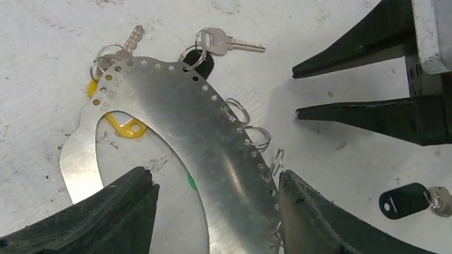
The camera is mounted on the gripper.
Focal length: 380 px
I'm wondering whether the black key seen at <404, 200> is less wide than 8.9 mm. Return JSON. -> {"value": false}
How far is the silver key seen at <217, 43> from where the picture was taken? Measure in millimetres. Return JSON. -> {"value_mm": 297}
